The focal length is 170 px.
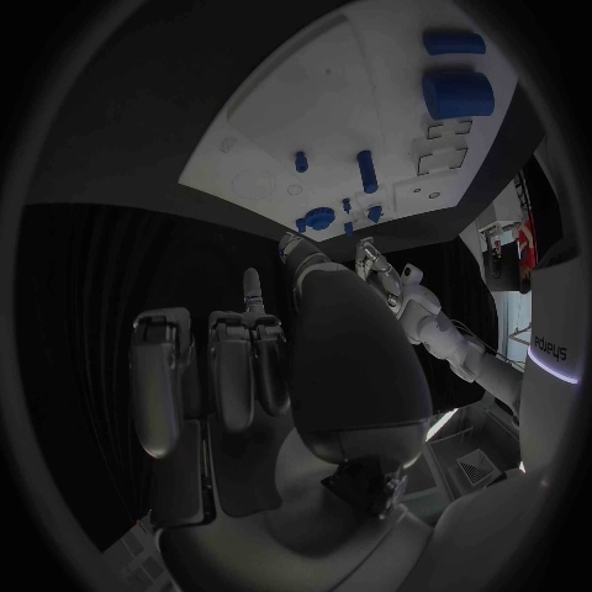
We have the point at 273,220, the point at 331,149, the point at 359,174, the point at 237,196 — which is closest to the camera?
the point at 331,149

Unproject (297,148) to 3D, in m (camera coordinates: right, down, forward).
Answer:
(0.006, -0.119, 0.143)

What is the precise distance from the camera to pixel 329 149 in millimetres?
146

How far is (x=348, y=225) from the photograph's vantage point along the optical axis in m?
0.364

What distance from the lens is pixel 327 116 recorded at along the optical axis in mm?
109

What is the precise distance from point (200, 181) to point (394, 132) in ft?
0.790

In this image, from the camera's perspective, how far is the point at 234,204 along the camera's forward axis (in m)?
0.252

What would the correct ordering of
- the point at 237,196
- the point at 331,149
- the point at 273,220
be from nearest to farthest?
1. the point at 331,149
2. the point at 237,196
3. the point at 273,220

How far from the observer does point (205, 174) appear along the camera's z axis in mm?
168

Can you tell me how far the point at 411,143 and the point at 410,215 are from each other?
8.85 inches

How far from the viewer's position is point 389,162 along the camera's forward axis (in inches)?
6.87

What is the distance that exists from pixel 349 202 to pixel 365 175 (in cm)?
12.5

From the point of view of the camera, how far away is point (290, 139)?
0.132 meters

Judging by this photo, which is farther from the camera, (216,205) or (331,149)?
(216,205)

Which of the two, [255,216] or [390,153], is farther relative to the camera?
[255,216]

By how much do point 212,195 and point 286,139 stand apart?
0.481ft

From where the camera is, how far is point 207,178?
0.175 m

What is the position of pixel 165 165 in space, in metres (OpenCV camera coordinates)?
(-0.152, -0.125, 0.140)

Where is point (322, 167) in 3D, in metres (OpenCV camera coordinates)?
(0.036, -0.121, 0.171)

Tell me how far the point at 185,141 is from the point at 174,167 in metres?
0.040

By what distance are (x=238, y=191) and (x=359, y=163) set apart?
0.545 ft

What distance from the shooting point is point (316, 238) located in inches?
17.78

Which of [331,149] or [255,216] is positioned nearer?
[331,149]
